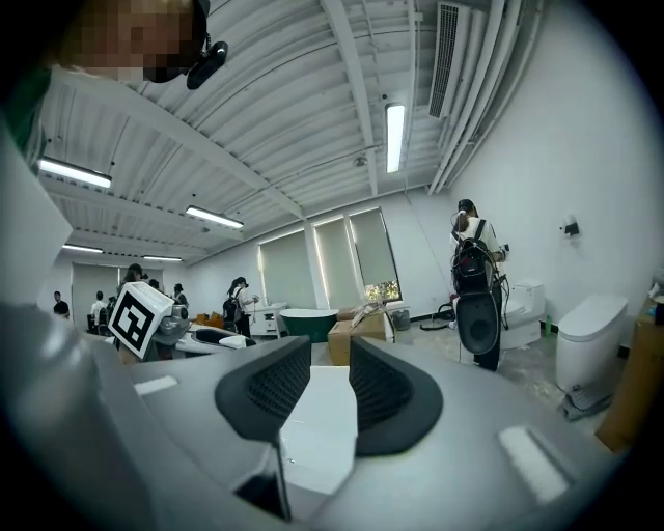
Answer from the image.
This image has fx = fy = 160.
Seen from the camera, the spot at pixel (342, 214) lies at a depth of 3.5 m.
Subtracting the depth of the spot at pixel (410, 151) from that of the spot at pixel (219, 233) gives 1.3 m.
The camera sees the spot at pixel (342, 316) at a depth of 2.6 m.
In this image, the depth of the spot at pixel (335, 171) is roughly 2.5 m.
The spot at pixel (246, 178) sits 2.0 m from the camera.
The photo places the spot at pixel (268, 216) at a depth of 3.5 m.
The direct distance between the spot at pixel (219, 233) and the spot at pixel (410, 151) works out to 4.4 m.
The distance from the spot at pixel (342, 214) to the spot at pixel (268, 216) is 1.8 m.
